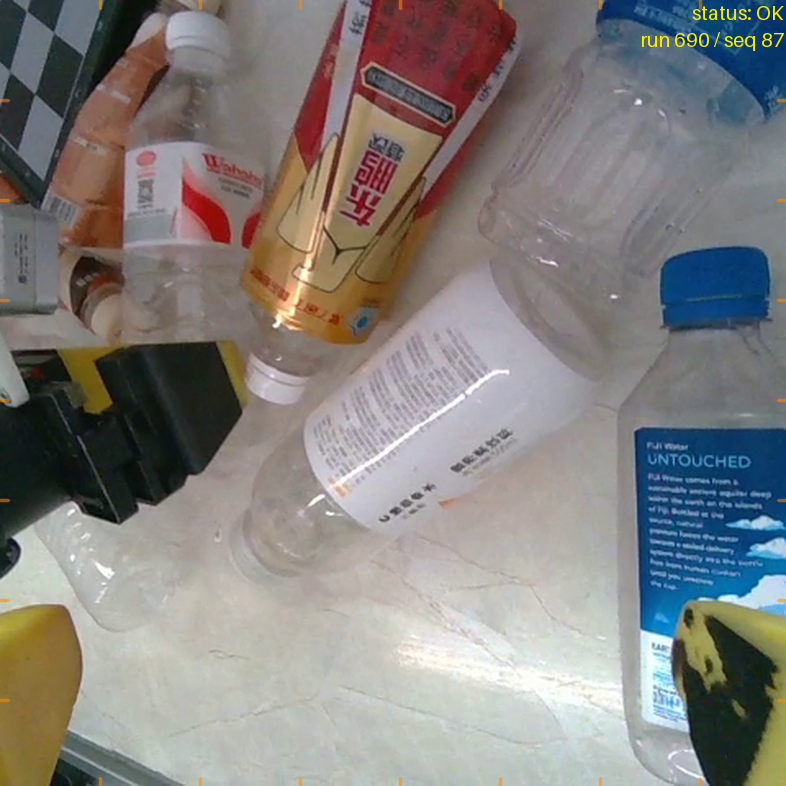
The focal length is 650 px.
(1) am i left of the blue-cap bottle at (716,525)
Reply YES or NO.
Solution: YES
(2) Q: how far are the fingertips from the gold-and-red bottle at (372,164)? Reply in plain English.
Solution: Distance is 18.7 cm.
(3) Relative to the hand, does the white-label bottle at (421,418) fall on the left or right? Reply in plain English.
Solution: The answer is right.
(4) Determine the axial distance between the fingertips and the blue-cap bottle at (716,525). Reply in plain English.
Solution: 7.6 cm in the pointing direction.
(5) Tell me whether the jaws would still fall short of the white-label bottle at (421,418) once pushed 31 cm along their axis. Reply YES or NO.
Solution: NO
